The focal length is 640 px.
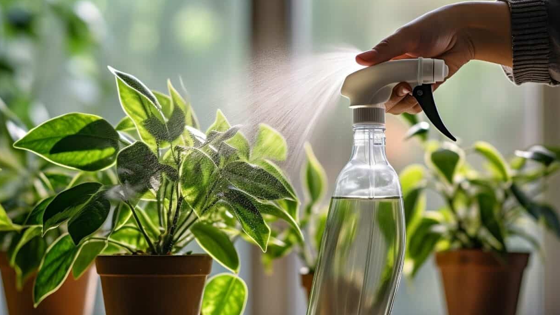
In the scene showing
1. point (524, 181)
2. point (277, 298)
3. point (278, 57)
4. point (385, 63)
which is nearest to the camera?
point (385, 63)

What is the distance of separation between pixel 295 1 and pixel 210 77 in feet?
0.79

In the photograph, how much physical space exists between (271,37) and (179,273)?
742 mm

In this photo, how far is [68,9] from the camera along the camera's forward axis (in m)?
1.39

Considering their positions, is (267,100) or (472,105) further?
(472,105)

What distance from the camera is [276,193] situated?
2.27ft

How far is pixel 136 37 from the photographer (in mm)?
1442

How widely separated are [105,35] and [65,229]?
678mm

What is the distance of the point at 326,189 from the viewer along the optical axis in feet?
3.67

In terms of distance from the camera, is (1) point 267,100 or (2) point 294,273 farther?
(2) point 294,273

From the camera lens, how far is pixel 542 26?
727mm

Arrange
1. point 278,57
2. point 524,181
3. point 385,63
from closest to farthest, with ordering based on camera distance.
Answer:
1. point 385,63
2. point 278,57
3. point 524,181

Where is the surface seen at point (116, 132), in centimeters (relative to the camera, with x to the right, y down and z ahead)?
(-18, -3, 72)

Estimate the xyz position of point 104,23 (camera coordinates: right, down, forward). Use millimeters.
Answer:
(-401, -307, 1473)

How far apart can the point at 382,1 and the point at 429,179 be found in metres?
0.44

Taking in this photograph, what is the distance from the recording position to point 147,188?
0.67m

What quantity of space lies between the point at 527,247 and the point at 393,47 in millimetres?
745

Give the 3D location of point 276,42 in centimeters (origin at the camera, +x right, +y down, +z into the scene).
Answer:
(-1, -24, 132)

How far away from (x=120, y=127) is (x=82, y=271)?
0.17 metres

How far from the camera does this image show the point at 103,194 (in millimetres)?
670

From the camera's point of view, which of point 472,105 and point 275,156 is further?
point 472,105

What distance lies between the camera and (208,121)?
0.76 metres

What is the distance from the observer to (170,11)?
1432 millimetres
